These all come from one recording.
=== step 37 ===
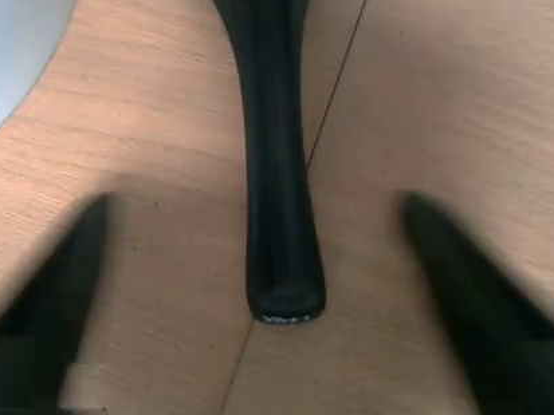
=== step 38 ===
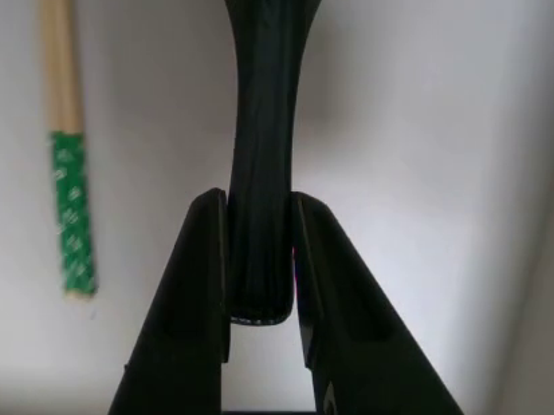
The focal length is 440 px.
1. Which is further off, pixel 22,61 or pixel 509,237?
Pixel 509,237
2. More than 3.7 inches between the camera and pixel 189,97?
Yep
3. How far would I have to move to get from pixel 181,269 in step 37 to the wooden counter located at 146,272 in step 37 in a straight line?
0.4 inches
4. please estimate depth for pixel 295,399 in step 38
8.3 inches
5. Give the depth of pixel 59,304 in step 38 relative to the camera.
7.6 inches
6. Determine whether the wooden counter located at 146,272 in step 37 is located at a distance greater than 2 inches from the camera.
Yep
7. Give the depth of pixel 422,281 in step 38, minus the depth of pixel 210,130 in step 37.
2.2 inches
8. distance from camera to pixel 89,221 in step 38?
7.2 inches
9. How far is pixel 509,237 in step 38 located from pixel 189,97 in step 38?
5.7 inches
